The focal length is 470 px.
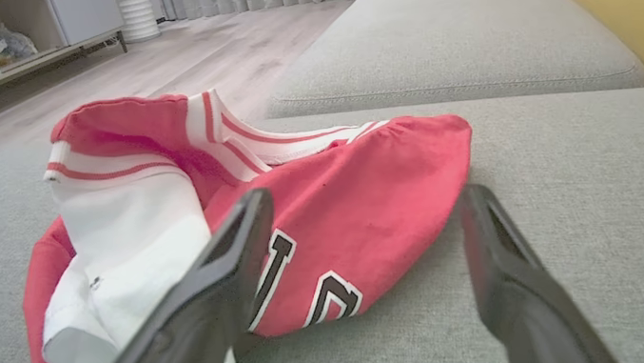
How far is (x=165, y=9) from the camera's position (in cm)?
404.6

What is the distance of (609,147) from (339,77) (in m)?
0.43

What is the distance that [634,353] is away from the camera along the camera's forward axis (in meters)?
0.18

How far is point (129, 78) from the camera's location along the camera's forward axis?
243.8 cm

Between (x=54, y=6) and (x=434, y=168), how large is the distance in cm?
286.2

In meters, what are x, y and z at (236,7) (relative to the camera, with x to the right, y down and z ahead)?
(-0.712, -1.454, 3.910)

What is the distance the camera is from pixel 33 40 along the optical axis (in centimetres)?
265.0

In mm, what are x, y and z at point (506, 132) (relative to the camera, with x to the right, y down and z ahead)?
(148, -39, 364)

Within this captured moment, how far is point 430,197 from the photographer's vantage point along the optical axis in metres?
0.25

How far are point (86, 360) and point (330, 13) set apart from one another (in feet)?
10.64

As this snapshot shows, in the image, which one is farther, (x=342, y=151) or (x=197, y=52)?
(x=197, y=52)

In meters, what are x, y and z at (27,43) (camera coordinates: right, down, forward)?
(-1.569, -0.738, 2.566)

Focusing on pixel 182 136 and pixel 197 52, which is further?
pixel 197 52

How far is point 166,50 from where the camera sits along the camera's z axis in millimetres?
2922

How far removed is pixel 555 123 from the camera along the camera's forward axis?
0.37 metres

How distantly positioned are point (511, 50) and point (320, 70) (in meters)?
0.28

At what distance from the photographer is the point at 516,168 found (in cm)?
31.1

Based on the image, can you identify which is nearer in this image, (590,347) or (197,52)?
(590,347)

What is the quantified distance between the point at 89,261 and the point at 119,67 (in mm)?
2829

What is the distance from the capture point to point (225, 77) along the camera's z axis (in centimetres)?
213.5

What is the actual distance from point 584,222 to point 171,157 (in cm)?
22.7

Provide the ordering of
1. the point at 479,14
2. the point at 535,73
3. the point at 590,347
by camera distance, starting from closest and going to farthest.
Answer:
the point at 590,347
the point at 535,73
the point at 479,14

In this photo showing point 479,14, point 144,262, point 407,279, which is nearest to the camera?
point 144,262
